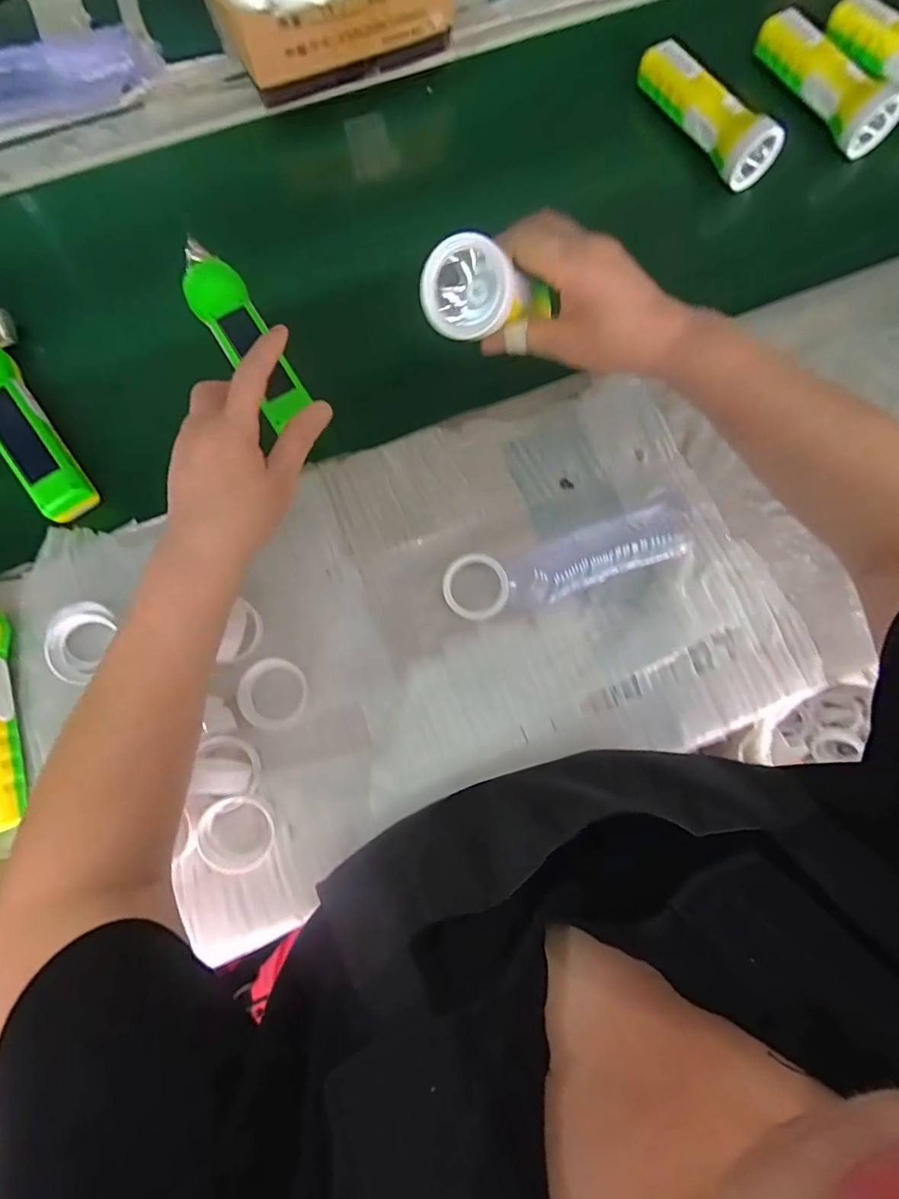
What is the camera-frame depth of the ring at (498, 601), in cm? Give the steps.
Edge pixels: (476, 552), (476, 622)
Physical size parallel to the image plane ≈ 5.9 cm
Size in pixels = 622 - 552 = 70 px
Focal length ≈ 520 px
Distance from the camera = focal length * physical size / size in pixels = 520 * 5.9 / 70 = 43.8 cm
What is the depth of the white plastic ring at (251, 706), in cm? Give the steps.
Edge pixels: (272, 657), (272, 732)
Physical size parallel to the image plane ≈ 6.0 cm
Size in pixels = 732 - 657 = 75 px
Distance from the camera = focal length * physical size / size in pixels = 520 * 6.0 / 75 = 41.6 cm
